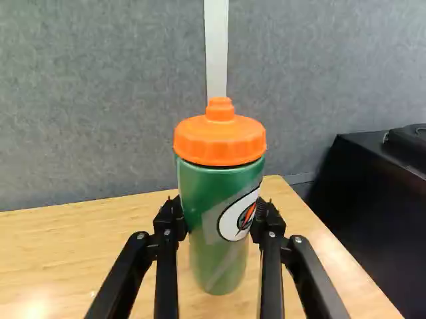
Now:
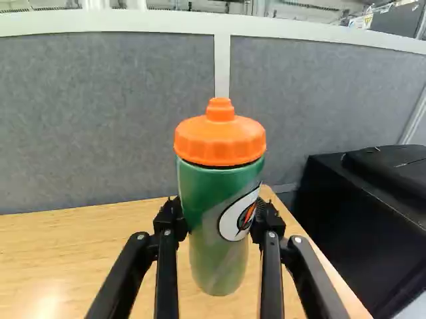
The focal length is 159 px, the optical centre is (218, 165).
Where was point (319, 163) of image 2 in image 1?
[351, 144]
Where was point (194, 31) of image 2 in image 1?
out of view
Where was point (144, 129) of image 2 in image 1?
[89, 87]
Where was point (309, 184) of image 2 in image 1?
[334, 173]
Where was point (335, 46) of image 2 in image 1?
out of view
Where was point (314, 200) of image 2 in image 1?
[340, 194]
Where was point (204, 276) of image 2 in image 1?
moved
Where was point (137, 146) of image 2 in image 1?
[82, 117]
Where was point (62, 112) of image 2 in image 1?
out of view
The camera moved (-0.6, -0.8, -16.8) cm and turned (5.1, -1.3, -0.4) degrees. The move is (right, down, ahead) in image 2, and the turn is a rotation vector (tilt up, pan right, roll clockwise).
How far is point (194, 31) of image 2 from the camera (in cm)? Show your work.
Same point in image 1: out of view, so can't triangulate
Depth by eye: about 37.7 cm
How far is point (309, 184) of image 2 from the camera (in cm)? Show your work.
Same point in image 1: (334, 173)
Lens distortion: small
Without the rotation = (334, 173) rotated by (-5.1, 1.3, 0.4) degrees = (341, 188)
Parallax in x = 341 - 309 = 32 px
Pixels from centre = 341 - 218 = 123 px
Depth = (focal length * move right - pixels from centre * move ahead) / parallax = (159 * (-0.6) - 123 * (-16.8)) / 32 = (-95.4 - (-2066.4)) / 32 = 1971 / 32 = 61.6 cm
